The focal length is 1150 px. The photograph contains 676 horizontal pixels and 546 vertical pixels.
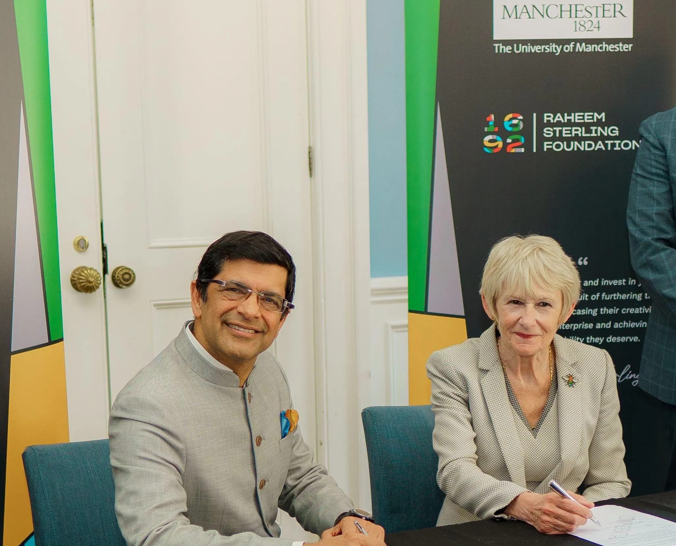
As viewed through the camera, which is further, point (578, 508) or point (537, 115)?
point (537, 115)

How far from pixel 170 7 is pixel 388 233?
3.49 ft

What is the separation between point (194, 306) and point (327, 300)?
183cm

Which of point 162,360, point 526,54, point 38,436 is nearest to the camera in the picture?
point 162,360

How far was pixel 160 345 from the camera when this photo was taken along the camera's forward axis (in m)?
3.54

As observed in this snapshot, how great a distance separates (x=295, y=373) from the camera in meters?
3.75

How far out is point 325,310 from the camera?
12.4 ft

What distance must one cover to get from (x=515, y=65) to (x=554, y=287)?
1312 millimetres

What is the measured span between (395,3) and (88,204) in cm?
130

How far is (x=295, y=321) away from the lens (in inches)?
148

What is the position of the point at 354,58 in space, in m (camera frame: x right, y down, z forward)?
(0.05, -0.69, 3.81)

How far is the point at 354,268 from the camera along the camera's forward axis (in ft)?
12.6

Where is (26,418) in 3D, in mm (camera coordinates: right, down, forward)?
(-723, 338, 2643)

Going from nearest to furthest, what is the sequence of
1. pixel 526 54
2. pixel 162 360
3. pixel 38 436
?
pixel 162 360
pixel 38 436
pixel 526 54

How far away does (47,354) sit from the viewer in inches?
107

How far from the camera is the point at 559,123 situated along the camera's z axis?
3477 mm

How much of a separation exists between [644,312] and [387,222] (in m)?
0.96

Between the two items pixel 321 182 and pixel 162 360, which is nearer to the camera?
pixel 162 360

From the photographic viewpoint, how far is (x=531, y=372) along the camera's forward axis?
237cm

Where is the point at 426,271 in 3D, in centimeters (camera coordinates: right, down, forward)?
(27, 0, 348)

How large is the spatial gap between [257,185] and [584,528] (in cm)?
201

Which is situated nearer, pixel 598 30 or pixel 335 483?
pixel 335 483

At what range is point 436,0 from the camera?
342 cm
